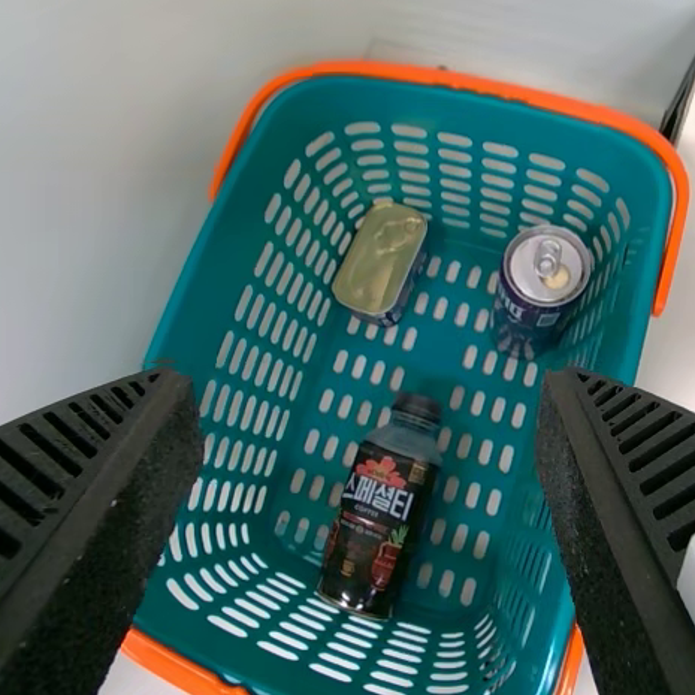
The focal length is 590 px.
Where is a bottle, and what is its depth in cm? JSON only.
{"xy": [381, 510], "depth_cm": 41.8}
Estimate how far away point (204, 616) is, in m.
0.346
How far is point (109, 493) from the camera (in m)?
0.082
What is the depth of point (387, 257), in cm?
49.1
